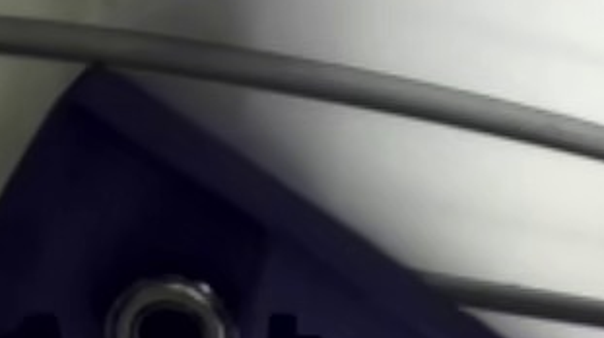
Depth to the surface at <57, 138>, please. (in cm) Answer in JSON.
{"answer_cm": 17.3}
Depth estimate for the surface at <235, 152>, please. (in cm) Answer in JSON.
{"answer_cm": 17.9}
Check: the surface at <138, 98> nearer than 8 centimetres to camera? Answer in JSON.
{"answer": false}
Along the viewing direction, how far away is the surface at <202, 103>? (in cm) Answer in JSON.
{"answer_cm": 17.8}
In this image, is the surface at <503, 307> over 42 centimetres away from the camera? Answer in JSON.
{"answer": false}
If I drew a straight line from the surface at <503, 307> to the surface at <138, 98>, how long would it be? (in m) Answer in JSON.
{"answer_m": 0.116}
